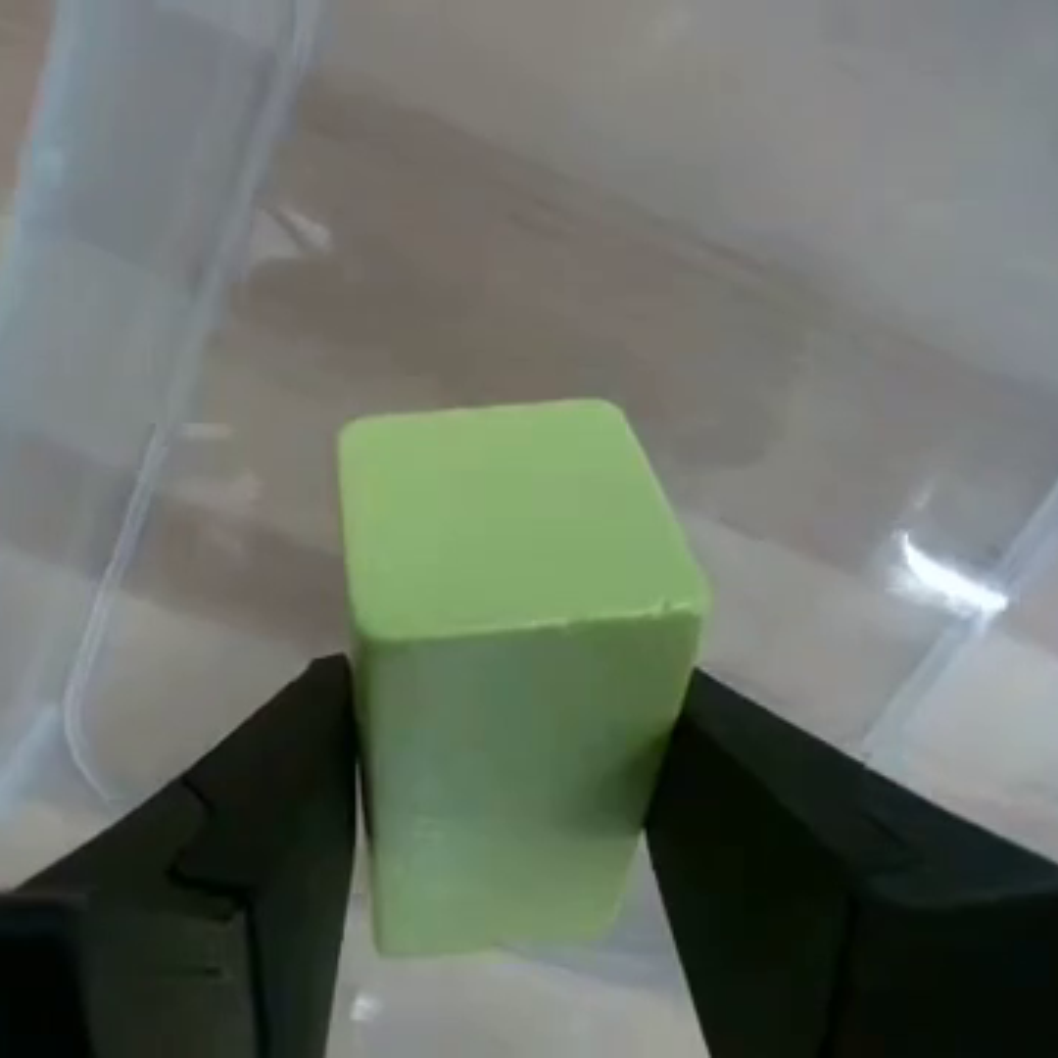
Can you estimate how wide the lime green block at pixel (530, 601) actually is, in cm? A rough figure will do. 3 cm
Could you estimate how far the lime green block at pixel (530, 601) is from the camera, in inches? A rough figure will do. 3 in
